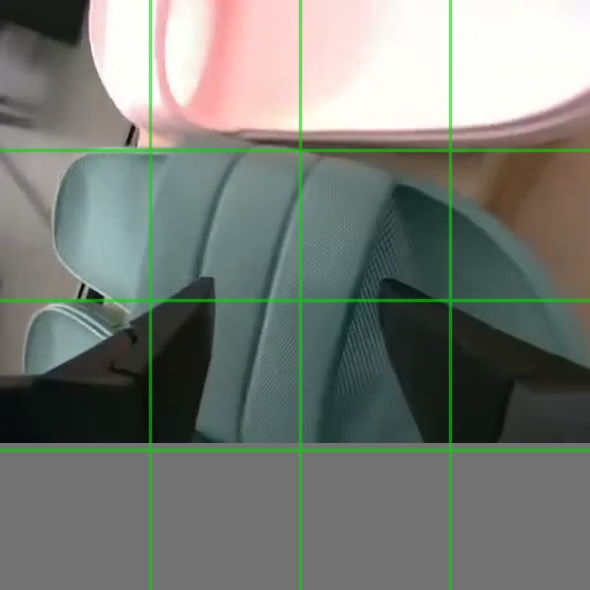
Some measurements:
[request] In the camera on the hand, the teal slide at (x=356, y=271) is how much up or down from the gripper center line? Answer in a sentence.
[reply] To line the gripper up with the teal slide at (x=356, y=271) in its own frame, it must move 8 millimeters up.
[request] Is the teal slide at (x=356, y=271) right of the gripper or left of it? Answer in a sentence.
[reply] The lateral correction needed for the teal slide at (x=356, y=271) is to the right.
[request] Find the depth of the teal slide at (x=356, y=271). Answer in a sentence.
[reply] Looking through the camera, the teal slide at (x=356, y=271) is about 105 millimeters away.
